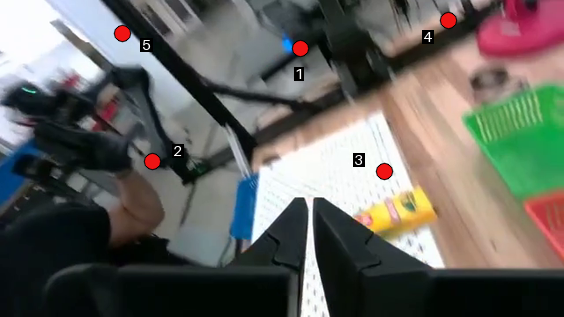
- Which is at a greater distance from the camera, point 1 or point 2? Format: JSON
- {"answer": "point 1"}
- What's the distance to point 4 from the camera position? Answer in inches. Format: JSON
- {"answer_in": 26.5}
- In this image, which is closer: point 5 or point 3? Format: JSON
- {"answer": "point 3"}
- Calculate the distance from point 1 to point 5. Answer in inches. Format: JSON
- {"answer_in": 143.6}
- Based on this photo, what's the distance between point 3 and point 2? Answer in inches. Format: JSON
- {"answer_in": 27.8}
